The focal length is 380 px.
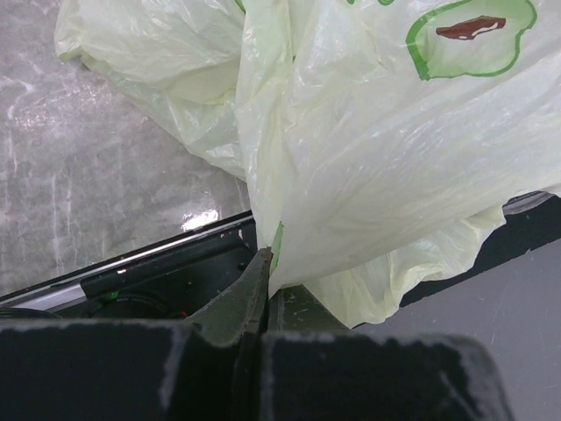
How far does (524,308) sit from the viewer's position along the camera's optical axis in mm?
365

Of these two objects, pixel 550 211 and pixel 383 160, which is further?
pixel 550 211

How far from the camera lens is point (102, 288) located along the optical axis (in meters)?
0.266

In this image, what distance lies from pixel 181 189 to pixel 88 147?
6.3cm

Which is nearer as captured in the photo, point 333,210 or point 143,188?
point 333,210

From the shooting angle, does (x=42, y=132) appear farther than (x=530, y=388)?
No

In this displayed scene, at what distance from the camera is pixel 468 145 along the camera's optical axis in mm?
97

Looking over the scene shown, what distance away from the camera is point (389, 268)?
0.511 ft

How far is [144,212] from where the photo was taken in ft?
0.866

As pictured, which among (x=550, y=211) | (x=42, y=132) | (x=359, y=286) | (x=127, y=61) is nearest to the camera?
(x=359, y=286)

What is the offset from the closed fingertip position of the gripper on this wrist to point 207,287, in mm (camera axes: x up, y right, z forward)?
(-38, -52, 129)

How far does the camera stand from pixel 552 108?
95 mm

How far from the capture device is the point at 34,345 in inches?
1.32

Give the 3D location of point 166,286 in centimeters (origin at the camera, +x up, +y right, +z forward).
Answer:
(-5.4, -8.1, 27.1)

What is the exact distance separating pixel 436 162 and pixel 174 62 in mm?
138

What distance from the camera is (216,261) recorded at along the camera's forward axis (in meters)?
0.276

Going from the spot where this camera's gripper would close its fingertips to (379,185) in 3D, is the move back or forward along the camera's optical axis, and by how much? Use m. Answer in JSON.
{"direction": "back", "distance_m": 0.049}

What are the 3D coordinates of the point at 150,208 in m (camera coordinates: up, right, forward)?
(0.001, -0.090, 0.264)

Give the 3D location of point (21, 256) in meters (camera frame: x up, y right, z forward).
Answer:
(-0.030, -0.171, 0.253)

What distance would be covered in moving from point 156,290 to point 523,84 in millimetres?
247

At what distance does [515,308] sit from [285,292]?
35.9 cm

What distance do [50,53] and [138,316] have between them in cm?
16.7

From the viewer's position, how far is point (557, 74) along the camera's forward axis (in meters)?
0.094

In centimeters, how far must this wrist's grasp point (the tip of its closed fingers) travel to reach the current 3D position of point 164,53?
11.2

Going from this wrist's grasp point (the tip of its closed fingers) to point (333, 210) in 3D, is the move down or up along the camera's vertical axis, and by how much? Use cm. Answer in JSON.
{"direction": "up", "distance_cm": 1.8}

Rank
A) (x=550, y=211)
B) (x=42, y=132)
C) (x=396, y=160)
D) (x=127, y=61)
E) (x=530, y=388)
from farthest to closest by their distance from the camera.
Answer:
(x=530, y=388) → (x=550, y=211) → (x=42, y=132) → (x=127, y=61) → (x=396, y=160)

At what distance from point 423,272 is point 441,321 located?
0.720 feet
